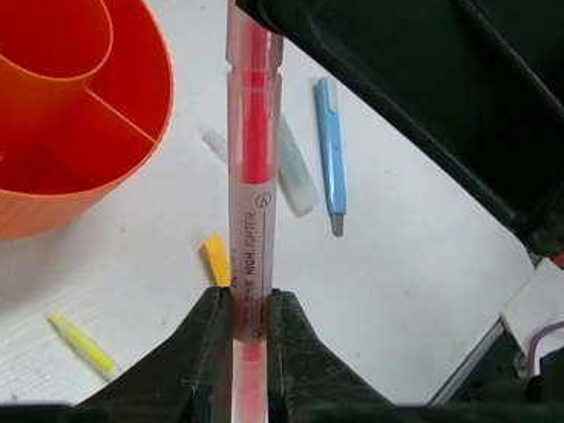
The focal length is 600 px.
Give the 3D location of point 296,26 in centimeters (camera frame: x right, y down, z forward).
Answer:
(0.2, -3.0, 9.9)

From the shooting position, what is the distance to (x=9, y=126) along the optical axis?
0.894 feet

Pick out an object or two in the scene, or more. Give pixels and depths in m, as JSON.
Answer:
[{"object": "pink pen", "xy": [256, 135], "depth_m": 0.121}, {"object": "organiser", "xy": [0, 74], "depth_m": 0.239}, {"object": "blue pen", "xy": [328, 152], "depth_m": 0.510}, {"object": "pale green marker", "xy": [293, 173], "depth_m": 0.484}]

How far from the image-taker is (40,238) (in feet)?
1.117

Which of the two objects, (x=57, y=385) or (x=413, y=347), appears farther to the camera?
(x=413, y=347)

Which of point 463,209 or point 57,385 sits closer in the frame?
point 57,385

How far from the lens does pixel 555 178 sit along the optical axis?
13.2cm

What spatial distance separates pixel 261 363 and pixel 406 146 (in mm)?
481

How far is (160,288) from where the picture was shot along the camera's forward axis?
0.378m

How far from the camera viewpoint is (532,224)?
13.4cm

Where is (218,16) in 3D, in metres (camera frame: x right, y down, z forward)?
(-0.051, -0.157, 0.490)

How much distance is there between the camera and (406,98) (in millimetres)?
115

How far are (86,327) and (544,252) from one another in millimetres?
276

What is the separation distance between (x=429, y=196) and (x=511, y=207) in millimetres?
476

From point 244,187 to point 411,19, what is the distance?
0.047 meters

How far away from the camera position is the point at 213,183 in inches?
17.01

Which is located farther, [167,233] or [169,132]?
[169,132]

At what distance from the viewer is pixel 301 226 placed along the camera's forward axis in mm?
474
